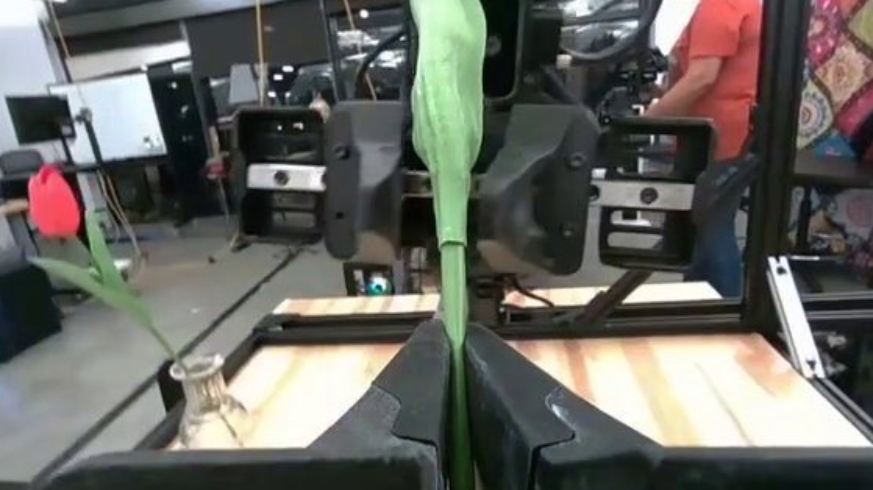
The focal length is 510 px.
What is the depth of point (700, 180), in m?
0.187
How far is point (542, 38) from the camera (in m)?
0.202
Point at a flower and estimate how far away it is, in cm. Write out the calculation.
Pixel: (55, 214)
Edge pixels: (54, 167), (54, 236)
Size in pixels = 236 - 167 = 69 px
Actual size: about 5.0 cm
Distance from the camera = focal length * actual size / size in pixels = 510 * 5.0 / 69 = 37.0 cm
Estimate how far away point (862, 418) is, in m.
0.493
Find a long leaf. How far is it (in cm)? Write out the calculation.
Pixel: (77, 275)
Edge pixels: (42, 257), (150, 316)
Size in pixels = sqrt((150 - 42)^2 + (316 - 257)^2) = 123 px
Actual size: about 9.3 cm
Distance from the camera = focal length * actual size / size in pixels = 510 * 9.3 / 123 = 38.6 cm
